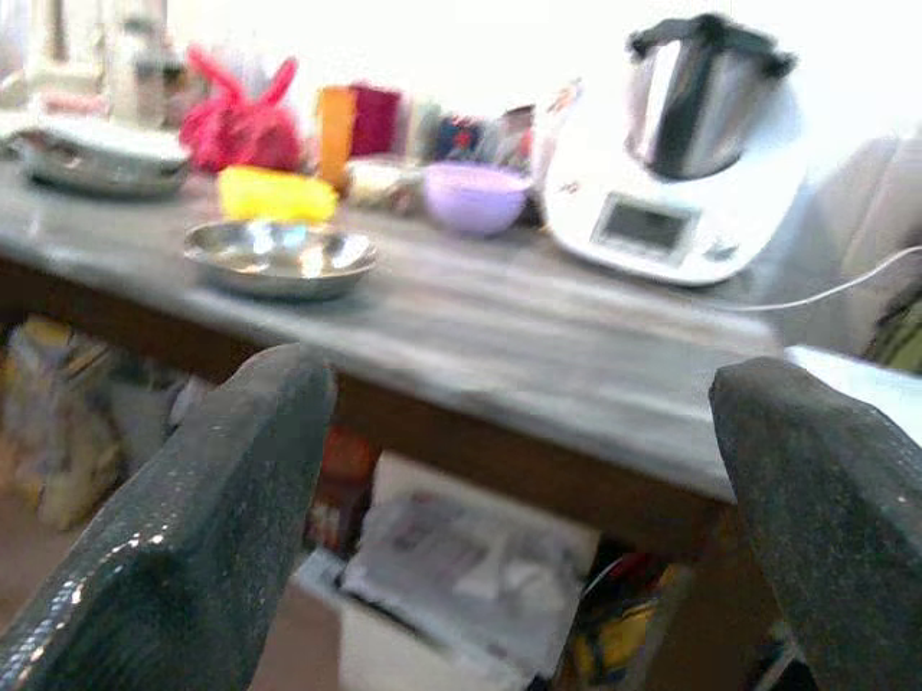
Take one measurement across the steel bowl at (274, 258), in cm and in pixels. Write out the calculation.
True size ≈ 14.3 cm
Endpoints: (184, 252), (372, 266)
Size in pixels = √((372 - 184)² + (266 - 252)²) = 189 px
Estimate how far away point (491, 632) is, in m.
0.752
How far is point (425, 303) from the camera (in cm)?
51.0
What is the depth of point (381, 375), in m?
0.400
